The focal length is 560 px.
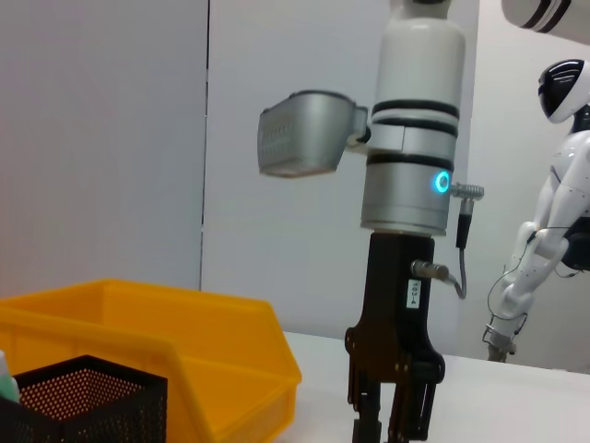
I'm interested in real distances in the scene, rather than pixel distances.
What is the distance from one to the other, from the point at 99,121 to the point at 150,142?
108 millimetres

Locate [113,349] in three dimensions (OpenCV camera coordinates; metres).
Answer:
(-0.120, 0.086, 0.389)

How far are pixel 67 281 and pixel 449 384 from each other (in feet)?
1.475

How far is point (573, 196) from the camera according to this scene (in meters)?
1.806

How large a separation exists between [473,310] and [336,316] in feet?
6.274

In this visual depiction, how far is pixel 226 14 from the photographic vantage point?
2.868ft

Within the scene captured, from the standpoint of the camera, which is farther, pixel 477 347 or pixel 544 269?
pixel 477 347

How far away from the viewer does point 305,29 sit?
2.773 ft

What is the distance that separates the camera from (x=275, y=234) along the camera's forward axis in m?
0.882

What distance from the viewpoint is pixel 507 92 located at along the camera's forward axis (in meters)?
2.492

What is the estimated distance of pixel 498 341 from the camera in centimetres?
199.1

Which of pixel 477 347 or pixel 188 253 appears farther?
pixel 477 347

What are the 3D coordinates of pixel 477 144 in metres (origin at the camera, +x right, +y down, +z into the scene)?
(0.847, -0.359, 2.546)

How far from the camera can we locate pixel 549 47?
7.975 feet

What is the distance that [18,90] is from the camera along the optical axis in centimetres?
54.1

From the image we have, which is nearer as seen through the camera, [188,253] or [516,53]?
[188,253]

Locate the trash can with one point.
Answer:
(185,351)

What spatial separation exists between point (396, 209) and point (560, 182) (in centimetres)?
178.0
